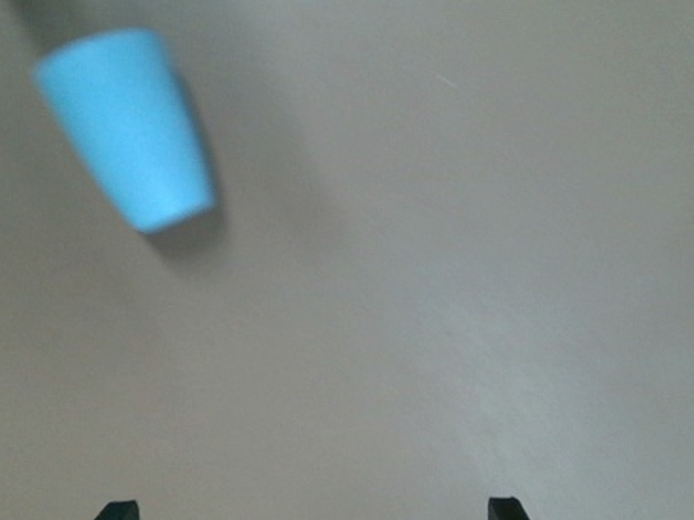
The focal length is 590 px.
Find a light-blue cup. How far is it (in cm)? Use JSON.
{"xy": [112, 89], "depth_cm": 32.5}
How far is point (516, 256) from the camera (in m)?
0.40
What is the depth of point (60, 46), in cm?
38.0
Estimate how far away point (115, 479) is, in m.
0.43
